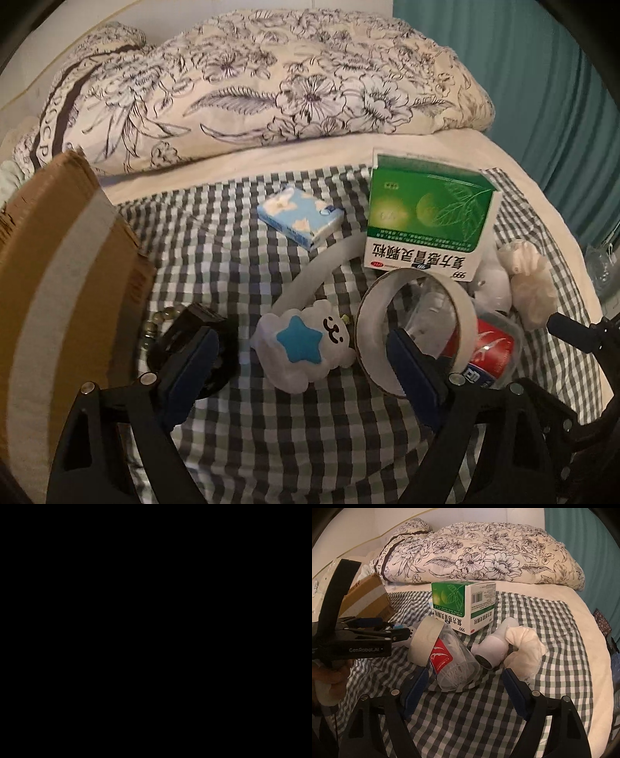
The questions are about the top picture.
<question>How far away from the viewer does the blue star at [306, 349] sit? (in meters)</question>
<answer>0.129 m</answer>
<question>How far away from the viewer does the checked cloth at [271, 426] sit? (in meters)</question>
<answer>0.137 m</answer>
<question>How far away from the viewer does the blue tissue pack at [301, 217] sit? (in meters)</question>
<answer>0.224 m</answer>
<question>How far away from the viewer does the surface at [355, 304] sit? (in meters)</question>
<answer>0.192 m</answer>
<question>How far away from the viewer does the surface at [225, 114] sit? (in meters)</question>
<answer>0.280 m</answer>
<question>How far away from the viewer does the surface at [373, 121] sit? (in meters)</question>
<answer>0.332 m</answer>
